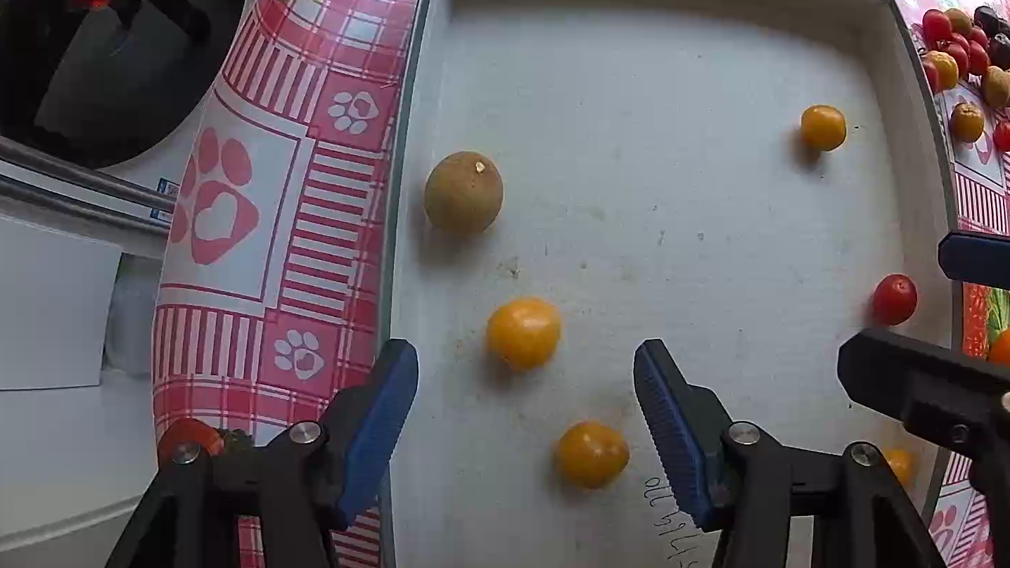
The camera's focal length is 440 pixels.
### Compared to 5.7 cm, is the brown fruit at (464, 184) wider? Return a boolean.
False

